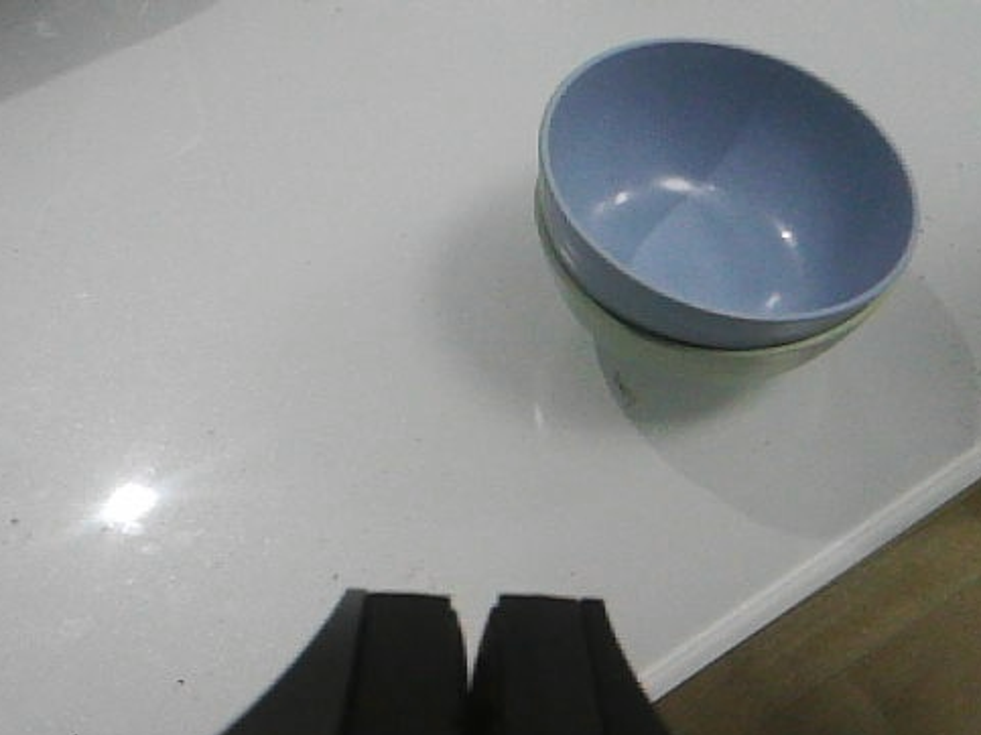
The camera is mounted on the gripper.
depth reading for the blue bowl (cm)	40.4
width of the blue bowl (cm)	13.1
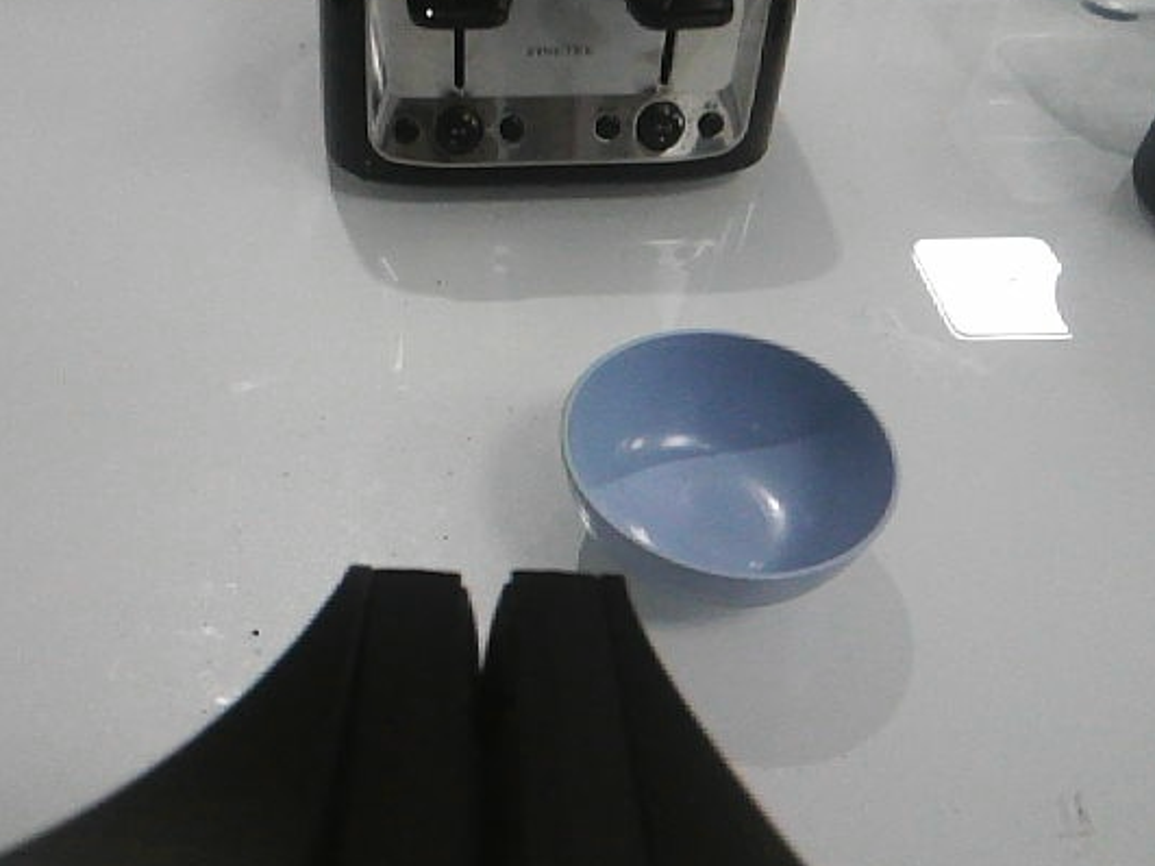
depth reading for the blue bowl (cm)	48.2
